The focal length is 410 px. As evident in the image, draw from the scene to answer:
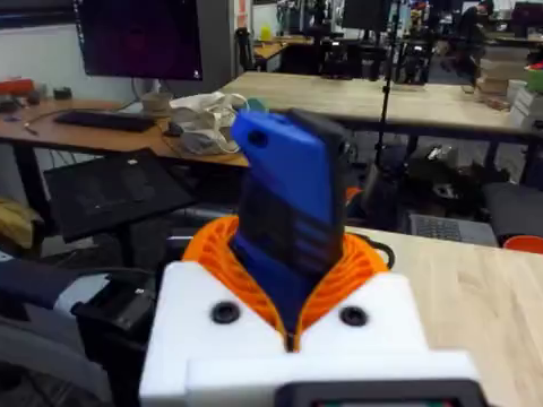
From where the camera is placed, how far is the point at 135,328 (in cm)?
33.9

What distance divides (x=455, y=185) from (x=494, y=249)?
68.66 inches

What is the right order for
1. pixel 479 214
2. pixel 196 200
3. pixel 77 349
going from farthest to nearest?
pixel 479 214 > pixel 196 200 > pixel 77 349

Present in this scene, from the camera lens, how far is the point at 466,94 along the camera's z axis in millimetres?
2421

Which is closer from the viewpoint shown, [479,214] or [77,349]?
[77,349]

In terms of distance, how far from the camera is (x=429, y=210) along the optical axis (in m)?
2.335

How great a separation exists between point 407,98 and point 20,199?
215.1 centimetres

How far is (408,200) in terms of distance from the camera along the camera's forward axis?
244.7 centimetres

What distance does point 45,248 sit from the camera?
6.955 ft

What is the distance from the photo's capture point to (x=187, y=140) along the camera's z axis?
4.684 ft

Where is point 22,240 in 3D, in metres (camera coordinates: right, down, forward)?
(-0.845, 0.125, 1.422)

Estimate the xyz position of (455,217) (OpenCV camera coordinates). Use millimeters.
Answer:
(1025, 79, 2292)

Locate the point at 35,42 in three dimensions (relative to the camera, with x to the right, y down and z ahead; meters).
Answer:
(-1.212, -0.830, 2.139)

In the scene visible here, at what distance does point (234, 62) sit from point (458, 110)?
1.575 meters

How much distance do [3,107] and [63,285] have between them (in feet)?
5.905

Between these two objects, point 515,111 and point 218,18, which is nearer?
point 515,111

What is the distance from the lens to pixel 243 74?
293.7 cm

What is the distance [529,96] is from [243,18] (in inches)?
81.01

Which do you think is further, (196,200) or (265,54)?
(265,54)

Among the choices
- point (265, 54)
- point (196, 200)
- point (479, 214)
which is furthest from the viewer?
point (265, 54)

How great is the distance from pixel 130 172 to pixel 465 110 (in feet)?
5.870

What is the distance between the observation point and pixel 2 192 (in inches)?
81.95

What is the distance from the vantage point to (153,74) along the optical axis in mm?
1772
